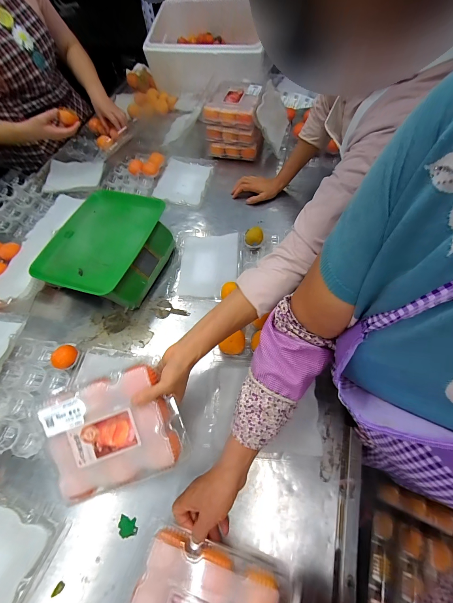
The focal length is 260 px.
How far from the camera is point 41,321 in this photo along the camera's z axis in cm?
66.9

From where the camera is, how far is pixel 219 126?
85.8cm

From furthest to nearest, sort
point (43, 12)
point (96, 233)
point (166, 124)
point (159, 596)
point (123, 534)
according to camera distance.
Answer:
point (166, 124) > point (43, 12) > point (96, 233) > point (123, 534) > point (159, 596)

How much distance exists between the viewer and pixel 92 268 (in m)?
0.585

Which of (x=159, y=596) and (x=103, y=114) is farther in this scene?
(x=103, y=114)

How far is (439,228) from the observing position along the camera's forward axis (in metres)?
0.171

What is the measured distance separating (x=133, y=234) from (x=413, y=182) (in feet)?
1.983

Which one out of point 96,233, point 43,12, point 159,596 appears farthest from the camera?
point 43,12

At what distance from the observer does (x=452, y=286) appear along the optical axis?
17.0 cm

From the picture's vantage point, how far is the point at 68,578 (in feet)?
1.334

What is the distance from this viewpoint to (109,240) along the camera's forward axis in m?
0.638

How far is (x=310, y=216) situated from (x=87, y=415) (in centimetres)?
45.5

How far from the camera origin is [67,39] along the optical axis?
93.4 centimetres

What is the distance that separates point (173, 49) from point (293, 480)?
1.586 m

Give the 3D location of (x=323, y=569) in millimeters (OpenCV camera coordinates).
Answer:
(146, 405, 389)

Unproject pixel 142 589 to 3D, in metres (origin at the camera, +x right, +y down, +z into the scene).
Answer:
(-0.112, 0.383, 0.343)

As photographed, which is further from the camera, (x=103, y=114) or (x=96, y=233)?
(x=103, y=114)

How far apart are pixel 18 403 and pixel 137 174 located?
2.491ft

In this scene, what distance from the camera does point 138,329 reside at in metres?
0.607

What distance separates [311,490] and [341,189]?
485mm

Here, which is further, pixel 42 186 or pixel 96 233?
pixel 42 186

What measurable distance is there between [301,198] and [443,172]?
0.688m

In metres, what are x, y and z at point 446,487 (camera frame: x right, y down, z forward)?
(0.198, 0.168, 0.232)
